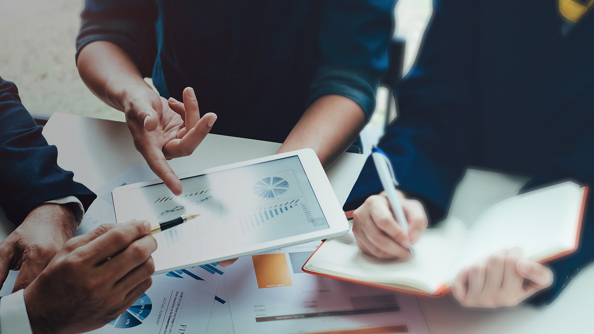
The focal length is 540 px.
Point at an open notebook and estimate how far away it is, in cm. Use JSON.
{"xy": [461, 244], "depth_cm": 56.5}
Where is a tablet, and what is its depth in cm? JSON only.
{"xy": [237, 209], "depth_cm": 55.7}
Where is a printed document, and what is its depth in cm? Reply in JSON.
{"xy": [319, 327], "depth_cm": 51.6}
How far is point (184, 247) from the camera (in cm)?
51.8
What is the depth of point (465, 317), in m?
0.526
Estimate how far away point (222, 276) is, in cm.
56.0
